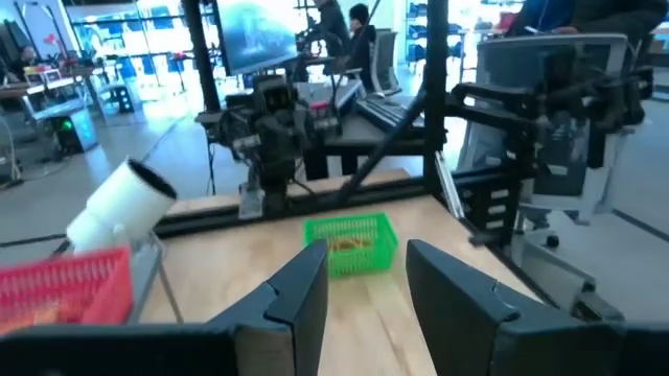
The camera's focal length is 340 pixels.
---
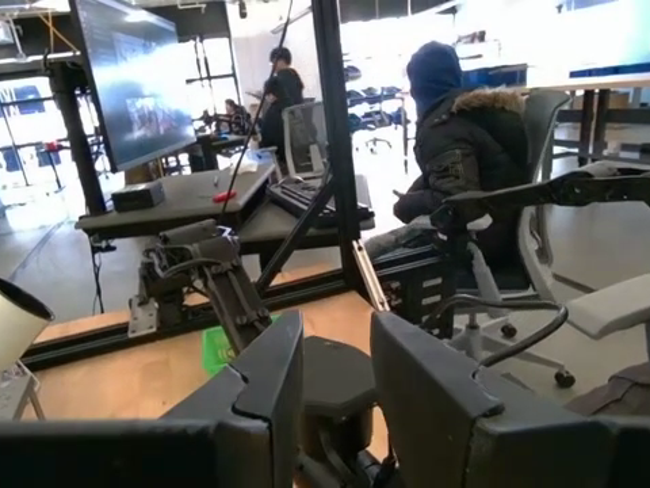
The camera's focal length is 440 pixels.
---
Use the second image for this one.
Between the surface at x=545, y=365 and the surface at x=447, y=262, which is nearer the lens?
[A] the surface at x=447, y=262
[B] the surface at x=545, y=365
A
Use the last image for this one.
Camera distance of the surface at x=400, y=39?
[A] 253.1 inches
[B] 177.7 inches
B
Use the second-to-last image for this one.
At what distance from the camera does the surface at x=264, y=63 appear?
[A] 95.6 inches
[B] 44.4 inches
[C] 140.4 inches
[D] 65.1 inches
B
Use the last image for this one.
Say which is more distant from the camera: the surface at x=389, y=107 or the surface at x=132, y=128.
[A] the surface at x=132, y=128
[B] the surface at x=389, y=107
B
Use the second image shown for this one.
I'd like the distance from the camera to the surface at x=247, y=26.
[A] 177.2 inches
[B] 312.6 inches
A
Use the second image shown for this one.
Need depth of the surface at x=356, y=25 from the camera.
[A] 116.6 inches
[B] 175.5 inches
B
